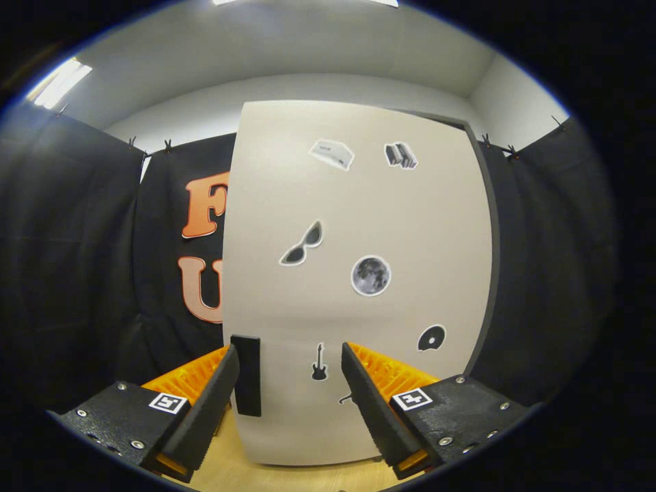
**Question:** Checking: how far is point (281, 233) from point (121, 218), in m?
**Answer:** 0.994 metres.

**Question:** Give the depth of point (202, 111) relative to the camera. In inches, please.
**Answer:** 37.3 inches.

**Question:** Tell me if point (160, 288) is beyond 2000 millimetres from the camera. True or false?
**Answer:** False.

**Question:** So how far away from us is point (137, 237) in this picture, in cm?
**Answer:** 73.1 centimetres.

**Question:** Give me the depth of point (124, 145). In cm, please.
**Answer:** 63.2 centimetres.

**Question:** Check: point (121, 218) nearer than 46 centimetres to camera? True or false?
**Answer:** False.

